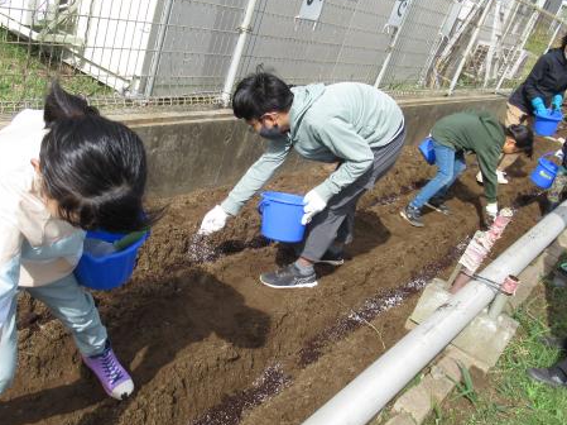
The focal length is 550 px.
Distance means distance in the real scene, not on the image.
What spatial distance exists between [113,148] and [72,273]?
93 centimetres

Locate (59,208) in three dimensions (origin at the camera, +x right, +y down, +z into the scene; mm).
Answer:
(-617, -12, 1498)

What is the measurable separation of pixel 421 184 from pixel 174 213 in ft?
11.8

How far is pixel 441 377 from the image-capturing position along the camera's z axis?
10.1ft

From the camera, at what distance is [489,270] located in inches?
123

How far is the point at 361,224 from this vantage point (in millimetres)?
5223

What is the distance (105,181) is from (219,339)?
6.34 feet

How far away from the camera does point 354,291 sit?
411 cm

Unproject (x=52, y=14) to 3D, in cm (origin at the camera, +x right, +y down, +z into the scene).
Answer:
(-166, -142, 394)

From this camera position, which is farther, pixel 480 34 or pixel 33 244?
pixel 480 34

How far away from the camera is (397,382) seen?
221 cm

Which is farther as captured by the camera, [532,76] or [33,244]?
[532,76]

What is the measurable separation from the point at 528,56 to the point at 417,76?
17.2 ft

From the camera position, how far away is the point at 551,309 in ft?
14.5

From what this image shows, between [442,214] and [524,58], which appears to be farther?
[524,58]

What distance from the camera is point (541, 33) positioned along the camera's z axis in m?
12.8

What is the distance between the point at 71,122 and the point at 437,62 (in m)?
8.54

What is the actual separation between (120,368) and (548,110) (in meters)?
6.80

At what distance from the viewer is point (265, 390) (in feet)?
9.94

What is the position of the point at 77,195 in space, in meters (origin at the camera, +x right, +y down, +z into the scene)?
(-0.54, -0.04, 1.42)

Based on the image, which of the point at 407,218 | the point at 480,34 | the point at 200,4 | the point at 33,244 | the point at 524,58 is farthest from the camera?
the point at 524,58

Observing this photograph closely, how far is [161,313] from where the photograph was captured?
10.6 ft

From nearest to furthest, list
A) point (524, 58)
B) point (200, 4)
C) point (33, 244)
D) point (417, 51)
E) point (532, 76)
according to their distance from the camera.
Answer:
point (33, 244)
point (200, 4)
point (532, 76)
point (417, 51)
point (524, 58)
